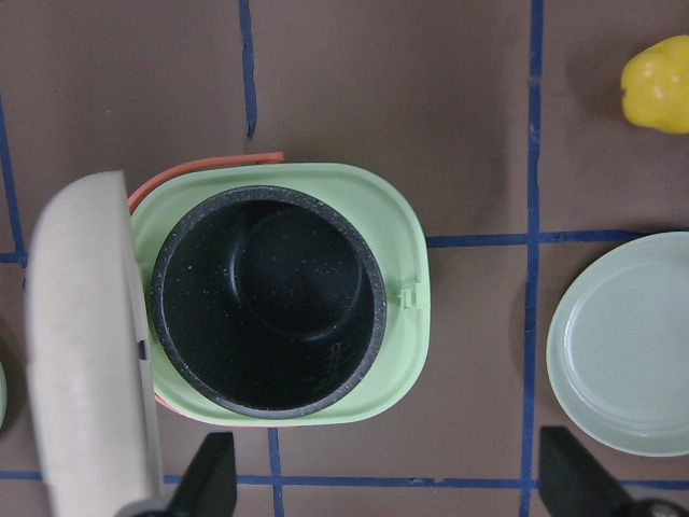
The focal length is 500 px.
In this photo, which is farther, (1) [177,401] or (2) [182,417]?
(2) [182,417]

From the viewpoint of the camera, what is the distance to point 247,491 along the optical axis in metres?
0.508

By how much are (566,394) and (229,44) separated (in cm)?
42.4

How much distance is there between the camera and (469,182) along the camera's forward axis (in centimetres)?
43.0

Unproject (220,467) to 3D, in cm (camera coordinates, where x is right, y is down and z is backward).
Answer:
(-3.4, 5.5, -12.7)

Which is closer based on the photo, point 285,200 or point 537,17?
point 285,200

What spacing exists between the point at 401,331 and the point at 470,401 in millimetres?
231

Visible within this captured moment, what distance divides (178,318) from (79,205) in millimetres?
88

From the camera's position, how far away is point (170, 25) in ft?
1.414

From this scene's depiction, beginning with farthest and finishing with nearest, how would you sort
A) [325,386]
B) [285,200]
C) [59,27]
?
[59,27] → [325,386] → [285,200]

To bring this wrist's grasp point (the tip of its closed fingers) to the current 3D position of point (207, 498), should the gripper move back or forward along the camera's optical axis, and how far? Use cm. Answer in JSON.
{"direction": "back", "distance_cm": 4.4}

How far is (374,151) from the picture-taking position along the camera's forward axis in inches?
17.07

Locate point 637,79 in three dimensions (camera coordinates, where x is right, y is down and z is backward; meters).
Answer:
(0.213, -0.131, -0.368)

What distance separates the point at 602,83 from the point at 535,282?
6.83 inches

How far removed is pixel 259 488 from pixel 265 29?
1.436 ft

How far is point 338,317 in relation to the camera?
40.5 centimetres

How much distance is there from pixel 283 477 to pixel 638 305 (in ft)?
1.219

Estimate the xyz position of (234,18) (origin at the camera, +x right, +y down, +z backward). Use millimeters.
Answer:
(-100, -202, -425)

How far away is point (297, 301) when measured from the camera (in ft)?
1.343

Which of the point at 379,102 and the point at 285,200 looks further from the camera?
the point at 379,102

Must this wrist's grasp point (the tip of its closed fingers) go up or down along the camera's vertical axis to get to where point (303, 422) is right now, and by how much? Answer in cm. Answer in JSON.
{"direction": "down", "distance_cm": 3.8}

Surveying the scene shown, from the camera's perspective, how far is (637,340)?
43.4 centimetres

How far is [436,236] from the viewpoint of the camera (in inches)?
17.40

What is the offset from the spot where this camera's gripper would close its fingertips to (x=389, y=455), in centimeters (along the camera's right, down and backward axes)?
(2.6, 13.5, -32.5)

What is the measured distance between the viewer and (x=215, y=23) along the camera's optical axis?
1.401 feet

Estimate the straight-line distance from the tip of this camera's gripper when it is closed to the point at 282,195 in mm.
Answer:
146

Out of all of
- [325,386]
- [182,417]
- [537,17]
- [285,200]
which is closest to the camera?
[285,200]
